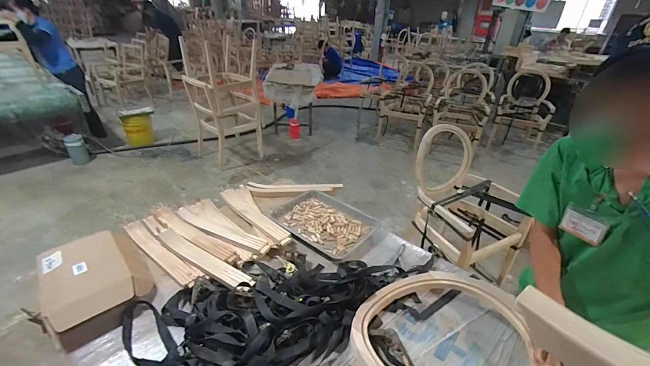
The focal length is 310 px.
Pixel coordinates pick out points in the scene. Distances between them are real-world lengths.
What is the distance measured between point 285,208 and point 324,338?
0.618 metres

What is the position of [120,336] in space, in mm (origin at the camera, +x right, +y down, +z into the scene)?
(-534, 403, 801)

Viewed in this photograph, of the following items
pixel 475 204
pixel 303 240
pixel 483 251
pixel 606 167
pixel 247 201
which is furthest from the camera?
pixel 475 204

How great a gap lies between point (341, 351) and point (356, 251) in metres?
0.363

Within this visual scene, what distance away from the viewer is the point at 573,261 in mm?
843

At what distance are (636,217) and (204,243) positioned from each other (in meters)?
1.226

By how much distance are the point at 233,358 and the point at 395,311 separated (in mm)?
464

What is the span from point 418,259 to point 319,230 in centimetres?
38.3

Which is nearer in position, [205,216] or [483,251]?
[205,216]

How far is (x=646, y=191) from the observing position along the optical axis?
703 mm

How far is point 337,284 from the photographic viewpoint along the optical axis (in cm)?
91.6

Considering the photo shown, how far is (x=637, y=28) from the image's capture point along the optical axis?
1.980 ft

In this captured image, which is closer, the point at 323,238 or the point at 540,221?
the point at 540,221

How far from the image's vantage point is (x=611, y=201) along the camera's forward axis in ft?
2.466

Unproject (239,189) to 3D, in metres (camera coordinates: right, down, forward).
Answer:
(-0.391, 0.028, 1.403)

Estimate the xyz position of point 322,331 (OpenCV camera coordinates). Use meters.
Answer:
(-0.007, 0.394, 0.809)

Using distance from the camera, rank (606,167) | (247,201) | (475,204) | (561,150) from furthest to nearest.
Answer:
(475,204) → (247,201) → (561,150) → (606,167)

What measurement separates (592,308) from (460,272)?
1.135 feet

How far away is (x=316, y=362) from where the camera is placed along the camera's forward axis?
2.523 ft

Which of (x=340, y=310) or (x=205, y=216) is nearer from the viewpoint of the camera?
(x=340, y=310)

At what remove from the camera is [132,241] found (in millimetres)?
1061

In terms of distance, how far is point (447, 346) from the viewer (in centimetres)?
82.5

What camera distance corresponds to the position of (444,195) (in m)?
2.066
